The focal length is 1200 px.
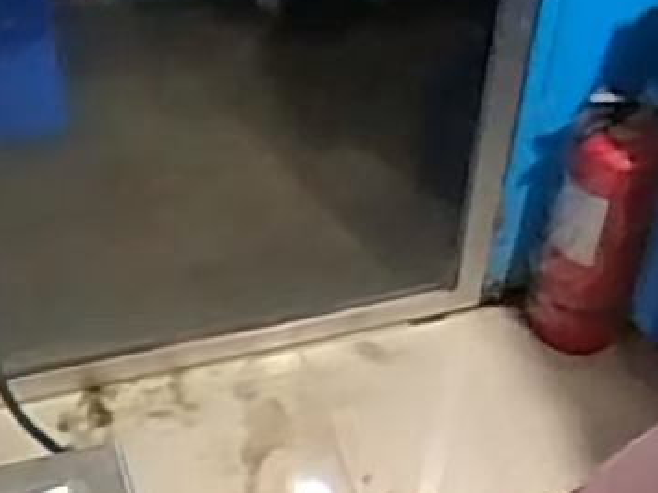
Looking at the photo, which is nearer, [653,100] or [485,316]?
[653,100]

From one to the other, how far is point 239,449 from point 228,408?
2.91 inches

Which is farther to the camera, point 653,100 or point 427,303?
point 427,303

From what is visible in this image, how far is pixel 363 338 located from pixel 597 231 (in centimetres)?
40.7

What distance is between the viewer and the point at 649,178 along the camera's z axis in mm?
1740

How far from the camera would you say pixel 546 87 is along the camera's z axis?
5.858 feet

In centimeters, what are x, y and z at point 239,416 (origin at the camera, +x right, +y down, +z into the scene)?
(-13.6, 25.9, 184.0)

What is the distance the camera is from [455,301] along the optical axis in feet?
6.623

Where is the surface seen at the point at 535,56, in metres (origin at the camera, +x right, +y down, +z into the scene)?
(0.302, -0.279, 1.757)

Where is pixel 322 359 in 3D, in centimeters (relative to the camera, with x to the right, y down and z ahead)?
(-1.0, 17.7, 189.0)

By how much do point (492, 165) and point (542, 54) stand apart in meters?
0.212

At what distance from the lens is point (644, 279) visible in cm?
180.1

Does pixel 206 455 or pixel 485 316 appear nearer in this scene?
pixel 206 455

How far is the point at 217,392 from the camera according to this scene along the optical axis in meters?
1.855

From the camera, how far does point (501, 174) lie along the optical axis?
1.888 metres

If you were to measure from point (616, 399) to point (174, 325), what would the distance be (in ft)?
2.597

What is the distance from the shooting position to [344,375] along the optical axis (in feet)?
6.061

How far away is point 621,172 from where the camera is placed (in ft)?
5.897

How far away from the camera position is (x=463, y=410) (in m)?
1.988

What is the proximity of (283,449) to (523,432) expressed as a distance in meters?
0.474

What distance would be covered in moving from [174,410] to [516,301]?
23.59 inches
